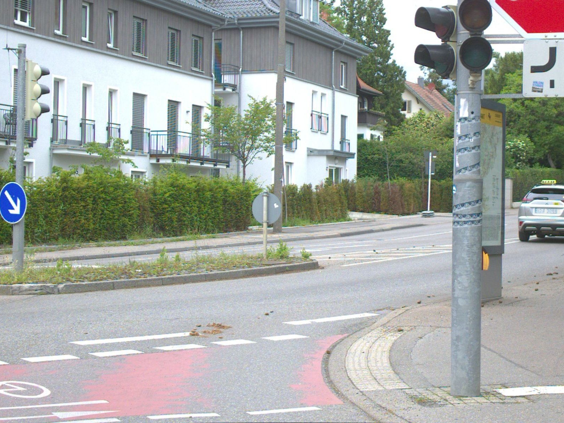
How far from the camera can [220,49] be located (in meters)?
53.8

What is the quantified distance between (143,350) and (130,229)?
2312cm

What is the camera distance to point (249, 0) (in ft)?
200

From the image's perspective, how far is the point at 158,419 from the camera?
26.7 ft

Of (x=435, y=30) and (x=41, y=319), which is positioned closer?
(x=435, y=30)

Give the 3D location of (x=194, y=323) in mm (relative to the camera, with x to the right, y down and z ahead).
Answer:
(-991, 1259, 13716)

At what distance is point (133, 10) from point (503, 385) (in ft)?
130

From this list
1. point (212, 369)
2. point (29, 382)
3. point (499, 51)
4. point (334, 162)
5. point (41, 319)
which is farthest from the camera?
point (334, 162)

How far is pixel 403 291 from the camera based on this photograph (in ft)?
59.1

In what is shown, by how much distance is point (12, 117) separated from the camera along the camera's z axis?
39988 millimetres

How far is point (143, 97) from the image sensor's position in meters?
47.6

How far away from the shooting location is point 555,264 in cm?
2495

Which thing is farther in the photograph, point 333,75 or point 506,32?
point 333,75

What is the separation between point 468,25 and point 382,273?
42.8 feet

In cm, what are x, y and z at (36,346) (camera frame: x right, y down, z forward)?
(-234, 127, 1150)

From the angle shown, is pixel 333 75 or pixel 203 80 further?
pixel 333 75

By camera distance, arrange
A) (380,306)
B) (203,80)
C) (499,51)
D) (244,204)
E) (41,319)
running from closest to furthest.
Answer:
(499,51) < (41,319) < (380,306) < (244,204) < (203,80)

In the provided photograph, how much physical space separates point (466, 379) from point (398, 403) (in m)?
0.52

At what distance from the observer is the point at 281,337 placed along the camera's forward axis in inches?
503

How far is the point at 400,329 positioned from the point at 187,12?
38.8m

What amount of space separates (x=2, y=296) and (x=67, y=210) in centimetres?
1602

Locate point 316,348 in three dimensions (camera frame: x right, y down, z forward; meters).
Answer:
(0.34, 1.34, 11.83)

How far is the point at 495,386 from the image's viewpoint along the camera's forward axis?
31.2 ft
